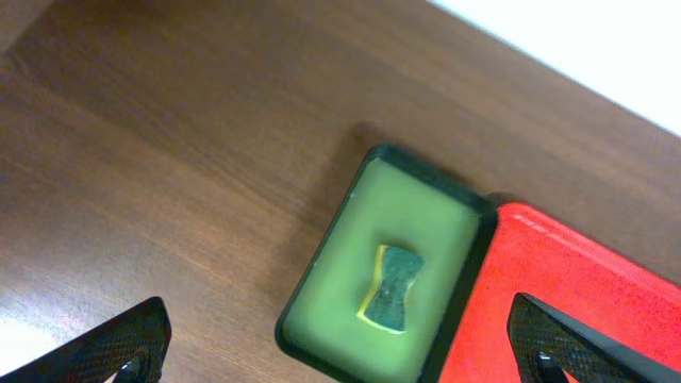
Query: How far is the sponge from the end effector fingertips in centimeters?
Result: 32.1 centimeters
